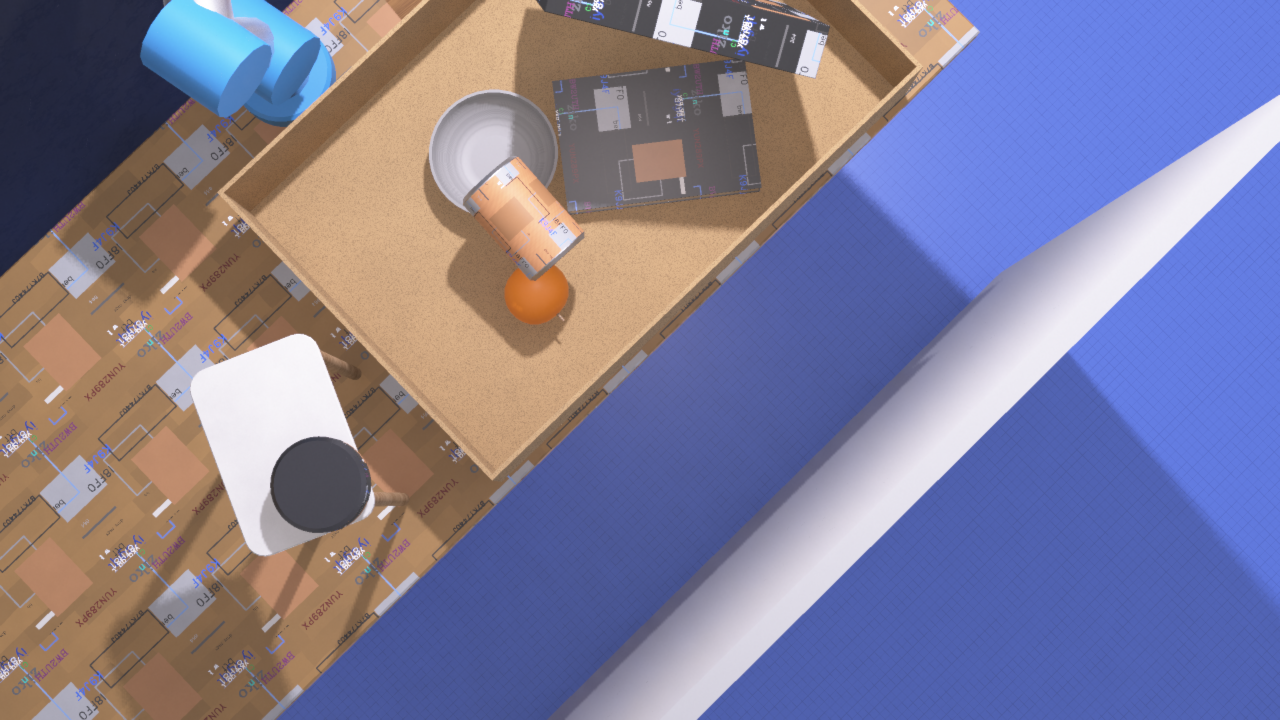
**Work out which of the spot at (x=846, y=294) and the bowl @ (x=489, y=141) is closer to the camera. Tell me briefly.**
The bowl @ (x=489, y=141), by the look of it.

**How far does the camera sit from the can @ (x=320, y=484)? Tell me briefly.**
1.52 m or so.

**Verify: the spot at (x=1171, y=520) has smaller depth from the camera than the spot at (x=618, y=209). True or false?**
false

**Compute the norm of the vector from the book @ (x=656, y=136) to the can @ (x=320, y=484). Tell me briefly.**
Just about 0.56 m.

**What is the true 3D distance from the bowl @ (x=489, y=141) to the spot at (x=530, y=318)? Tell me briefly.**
approx 0.21 m

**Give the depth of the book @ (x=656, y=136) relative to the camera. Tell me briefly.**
Approximately 1.84 m.

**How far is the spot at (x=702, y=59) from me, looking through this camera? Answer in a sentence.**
It's roughly 1.87 m from the lens.

